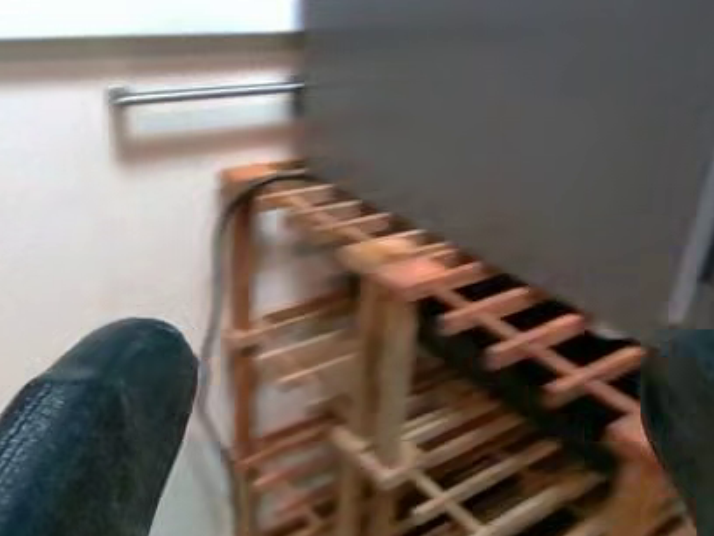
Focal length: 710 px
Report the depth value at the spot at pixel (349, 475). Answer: 65.1 centimetres
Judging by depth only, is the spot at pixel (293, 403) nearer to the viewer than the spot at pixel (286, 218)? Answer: no
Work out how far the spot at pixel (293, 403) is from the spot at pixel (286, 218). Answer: 25.0 centimetres
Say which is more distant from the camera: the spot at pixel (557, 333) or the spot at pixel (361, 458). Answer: the spot at pixel (361, 458)
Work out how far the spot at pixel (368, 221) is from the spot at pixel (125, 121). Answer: 23.6 centimetres
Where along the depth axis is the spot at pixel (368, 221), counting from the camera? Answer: 61.5 centimetres
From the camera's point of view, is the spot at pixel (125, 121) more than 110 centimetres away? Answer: no
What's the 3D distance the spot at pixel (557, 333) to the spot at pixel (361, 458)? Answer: 23.1 centimetres
